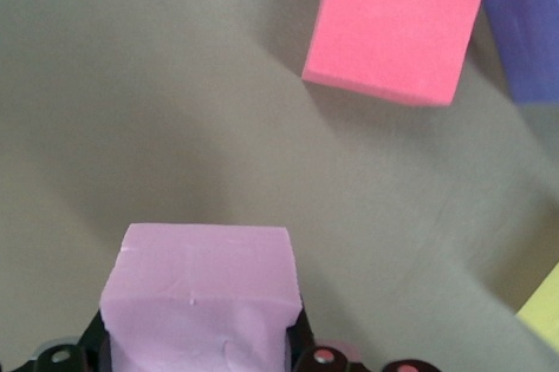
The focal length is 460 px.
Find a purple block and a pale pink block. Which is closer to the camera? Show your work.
Purple block: at (545, 12), depth: about 18.7 cm
Pale pink block: at (201, 299), depth: about 12.6 cm
Compare the depths: 12.6 < 18.7
Answer: pale pink block
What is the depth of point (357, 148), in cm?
24.8
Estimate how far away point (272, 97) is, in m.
0.250
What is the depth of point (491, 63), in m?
0.236
